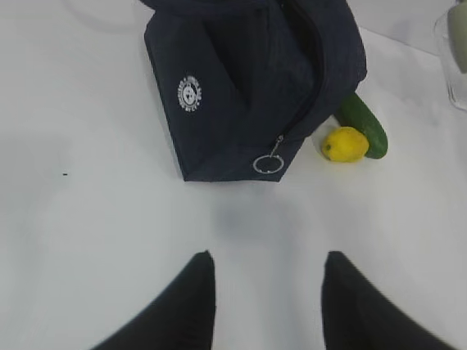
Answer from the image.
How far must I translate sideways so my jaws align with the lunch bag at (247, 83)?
1.7 centimetres left

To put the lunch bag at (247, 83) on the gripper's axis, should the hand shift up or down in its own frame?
up

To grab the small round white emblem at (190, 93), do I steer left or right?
left

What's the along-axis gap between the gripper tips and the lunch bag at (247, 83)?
approximately 23.8 centimetres

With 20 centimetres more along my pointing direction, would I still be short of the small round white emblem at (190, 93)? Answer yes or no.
yes

